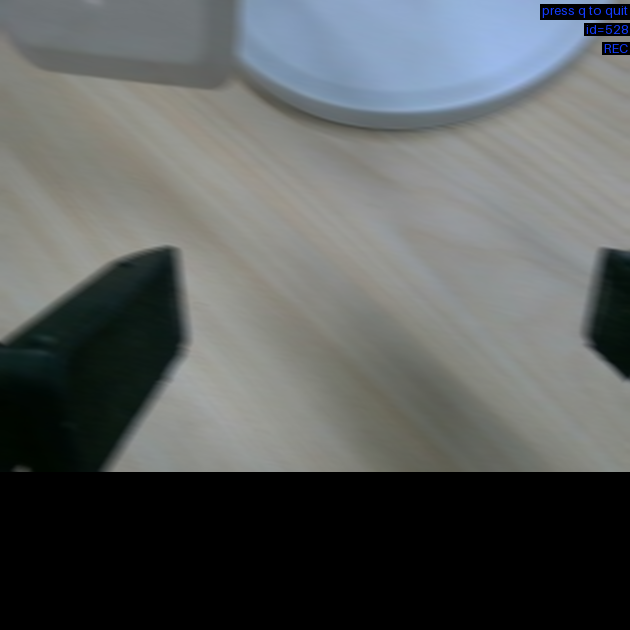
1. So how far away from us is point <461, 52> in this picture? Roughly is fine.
Estimated at 188mm.
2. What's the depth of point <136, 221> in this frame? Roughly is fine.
Around 196mm.
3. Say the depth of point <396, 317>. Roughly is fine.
Looks like 164mm.
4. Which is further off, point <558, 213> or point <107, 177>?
Point <107, 177> is the farther one.
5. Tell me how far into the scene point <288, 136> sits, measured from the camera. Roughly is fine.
Roughly 199mm.
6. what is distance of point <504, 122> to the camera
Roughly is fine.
Depth: 184mm.
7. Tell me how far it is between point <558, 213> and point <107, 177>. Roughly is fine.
It comes to 200mm.
